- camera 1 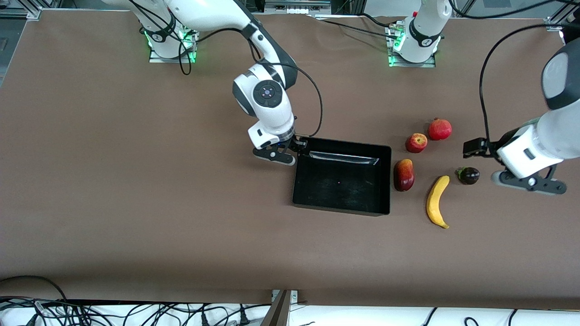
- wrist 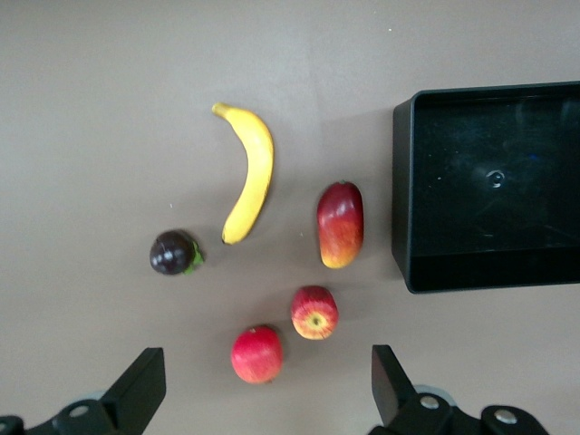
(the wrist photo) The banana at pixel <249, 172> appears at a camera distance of 46.5 cm.
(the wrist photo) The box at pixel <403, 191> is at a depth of 43.4 cm.
